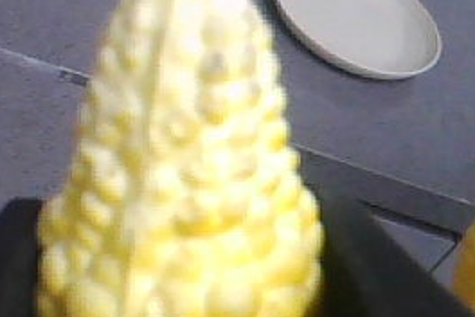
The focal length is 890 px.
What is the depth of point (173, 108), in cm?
9.2
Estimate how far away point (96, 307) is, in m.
0.092
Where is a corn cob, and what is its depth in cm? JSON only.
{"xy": [173, 87], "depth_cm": 9.2}
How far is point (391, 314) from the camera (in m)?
0.085
